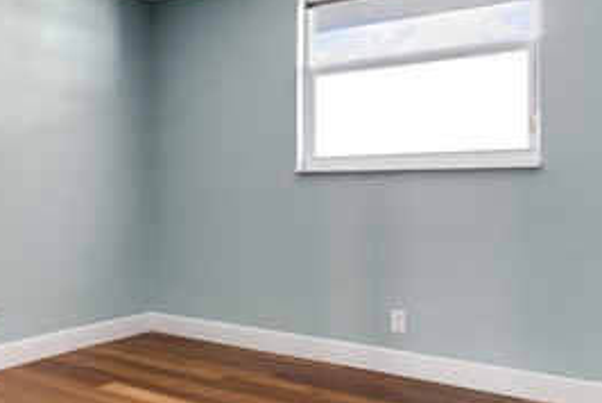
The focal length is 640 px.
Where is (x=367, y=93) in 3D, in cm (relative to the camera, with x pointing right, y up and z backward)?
(35, 64, -403)

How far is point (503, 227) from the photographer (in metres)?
3.64

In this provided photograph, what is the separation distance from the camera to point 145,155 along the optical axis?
15.0 feet

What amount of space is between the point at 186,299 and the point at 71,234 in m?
1.00

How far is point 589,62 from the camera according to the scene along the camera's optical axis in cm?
347

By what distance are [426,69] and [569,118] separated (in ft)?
2.45

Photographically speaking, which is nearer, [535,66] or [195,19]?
[535,66]

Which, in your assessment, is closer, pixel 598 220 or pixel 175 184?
pixel 598 220

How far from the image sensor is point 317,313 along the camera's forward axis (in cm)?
407

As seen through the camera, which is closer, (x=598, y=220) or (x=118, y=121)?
(x=598, y=220)

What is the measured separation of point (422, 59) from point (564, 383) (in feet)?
5.81

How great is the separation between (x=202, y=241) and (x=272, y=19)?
1.55m

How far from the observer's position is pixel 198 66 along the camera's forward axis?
4.45 meters

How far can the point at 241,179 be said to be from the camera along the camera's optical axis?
170 inches

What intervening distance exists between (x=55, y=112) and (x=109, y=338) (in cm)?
157

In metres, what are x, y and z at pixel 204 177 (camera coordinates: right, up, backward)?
(-0.68, 0.16, -4.44)

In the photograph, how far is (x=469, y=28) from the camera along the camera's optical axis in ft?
12.3

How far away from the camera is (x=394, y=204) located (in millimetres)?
3881

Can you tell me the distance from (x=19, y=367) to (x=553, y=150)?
9.87ft

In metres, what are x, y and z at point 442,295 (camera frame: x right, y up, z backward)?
(0.70, -0.50, -3.76)

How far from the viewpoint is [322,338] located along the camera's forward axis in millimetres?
4054
